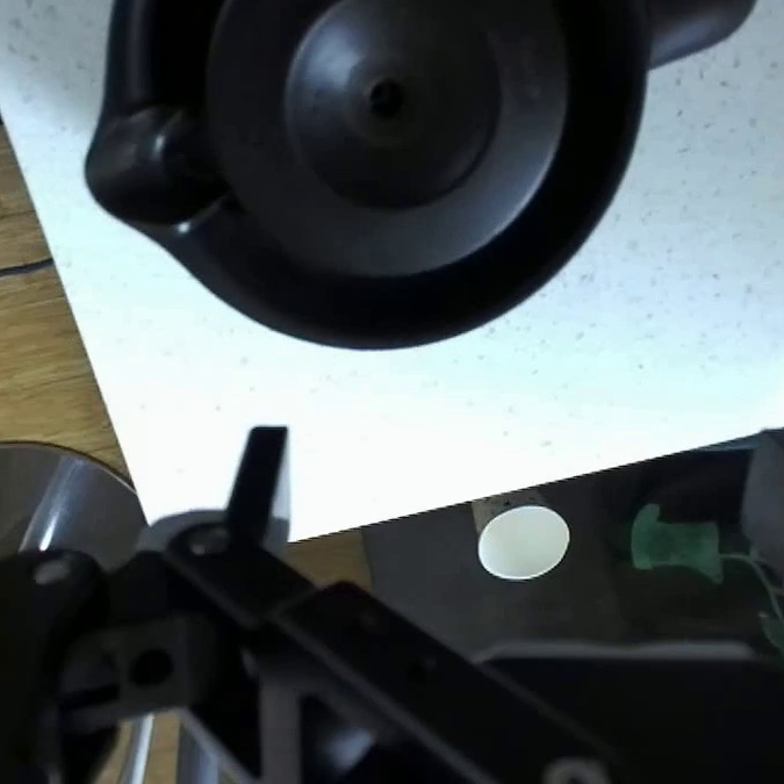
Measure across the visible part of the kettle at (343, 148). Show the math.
True span ≈ 13.9 cm
Edges: (91, 148), (632, 148)
Span in pixels = 632 − 91 = 541 px
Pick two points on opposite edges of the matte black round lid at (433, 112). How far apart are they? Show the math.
True span ≈ 8.9 cm
Edges: (206, 112), (565, 112)
Span in pixels = 565 − 206 = 359 px
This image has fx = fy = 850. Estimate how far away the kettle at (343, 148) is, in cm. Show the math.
Depth = focal length × true span ÷ span in pixels = 850 × 13.9 ÷ 541 = 21.8 cm
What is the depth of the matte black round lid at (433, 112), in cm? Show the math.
Depth = focal length × true span ÷ span in pixels = 850 × 8.9 ÷ 359 = 21.1 cm
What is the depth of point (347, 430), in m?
0.44
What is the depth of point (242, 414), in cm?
42.6
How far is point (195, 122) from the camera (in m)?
0.21
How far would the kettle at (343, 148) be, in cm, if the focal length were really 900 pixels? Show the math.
Depth = focal length × true span ÷ span in pixels = 900 × 13.9 ÷ 541 = 23.1 cm
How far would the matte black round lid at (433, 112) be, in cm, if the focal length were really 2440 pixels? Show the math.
Depth = focal length × true span ÷ span in pixels = 2440 × 8.9 ÷ 359 = 60.5 cm
